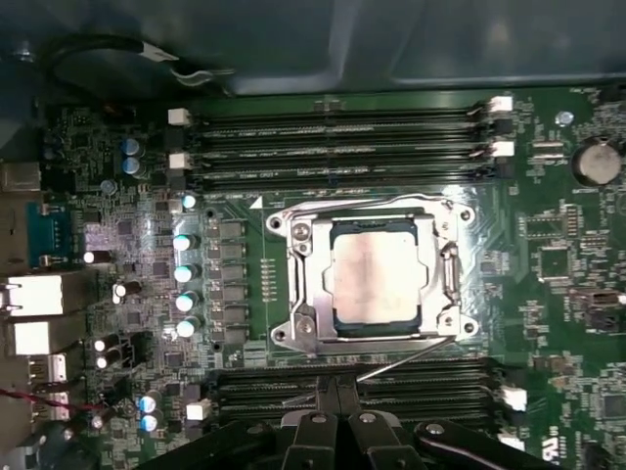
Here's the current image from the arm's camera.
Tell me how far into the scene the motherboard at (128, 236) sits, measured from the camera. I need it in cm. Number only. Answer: 19.3
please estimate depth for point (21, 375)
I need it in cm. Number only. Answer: 17.2
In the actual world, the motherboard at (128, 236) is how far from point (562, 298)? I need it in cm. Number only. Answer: 22.3
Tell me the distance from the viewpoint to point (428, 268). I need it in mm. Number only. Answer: 188
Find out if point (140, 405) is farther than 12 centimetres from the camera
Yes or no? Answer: Yes
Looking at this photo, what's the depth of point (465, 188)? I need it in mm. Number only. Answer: 194
